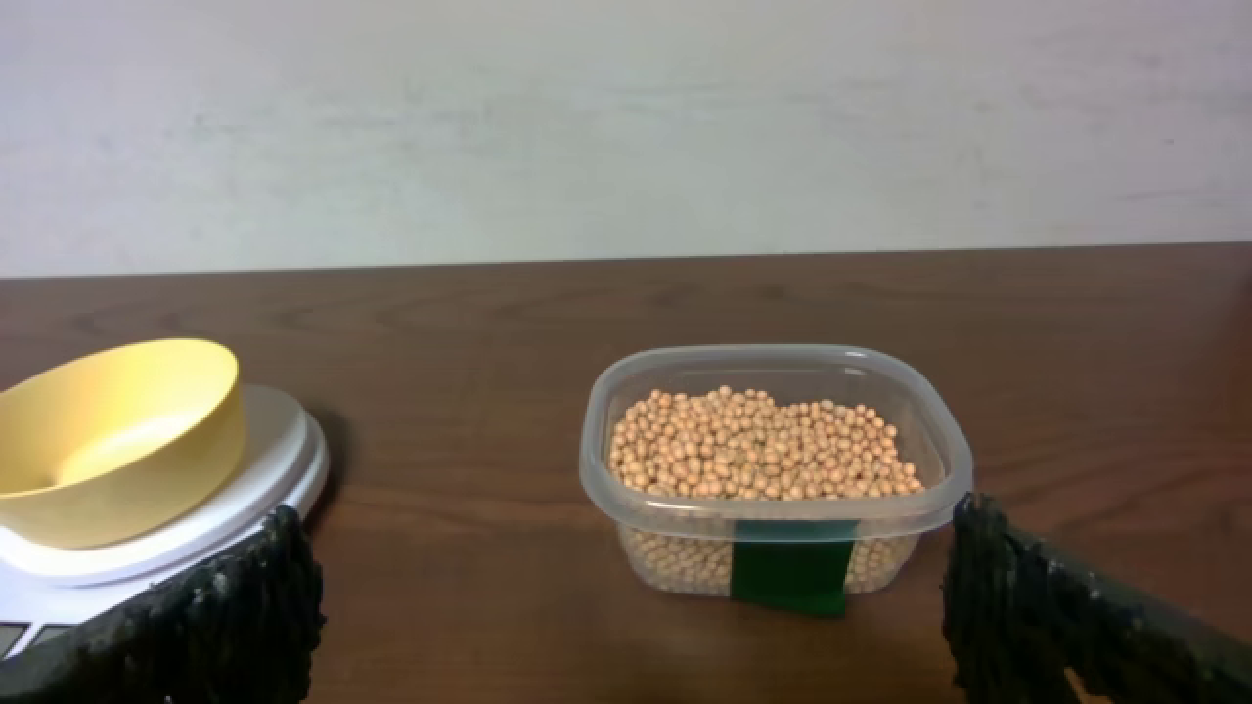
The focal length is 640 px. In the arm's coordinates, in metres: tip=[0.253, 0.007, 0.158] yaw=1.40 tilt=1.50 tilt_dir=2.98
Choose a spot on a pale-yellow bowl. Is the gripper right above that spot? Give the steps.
Pale-yellow bowl: pixel (124, 431)
Going straight down, the gripper lands: below the image
Error right in the image ≈ -0.275 m
Error up in the image ≈ 0.202 m
Image right, in the arm's axes = (cos(yaw), sin(yaw)) = (cos(1.40), sin(1.40)) = (0.170, 0.985)
Image up, in the arm's axes = (-sin(yaw), cos(yaw)) = (-0.985, 0.170)
Move = error right · image right + error up · image up = -0.275 · (0.170, 0.985) + 0.202 · (-0.985, 0.170) = (-0.246, -0.237) m
Target = tip + move = (0.253, 0.007) + (-0.246, -0.237) = (0.007, -0.230) m
Length of the move = √((-0.246)² + (-0.237)²) = 0.342 m
Lined up (within 0.02 m)? 0.342 ≥ 0.02, so no
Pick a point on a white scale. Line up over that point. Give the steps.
White scale: pixel (63, 585)
Going straight down, the gripper lands: below the image
Error right in the image ≈ -0.254 m
Error up in the image ≈ 0.121 m
Image right, in the arm's axes = (cos(yaw), sin(yaw)) = (cos(1.40), sin(1.40)) = (0.170, 0.985)
Image up, in the arm's axes = (-sin(yaw), cos(yaw)) = (-0.985, 0.170)
Move = error right · image right + error up · image up = -0.254 · (0.170, 0.985) + 0.121 · (-0.985, 0.170) = (-0.162, -0.230) m
Target = tip + move = (0.253, 0.007) + (-0.162, -0.230) = (0.091, -0.223) m
Length of the move = √((-0.162)² + (-0.230)²) = 0.281 m
Lined up to begin with (within 0.02 m)? 0.281 ≥ 0.02, so no
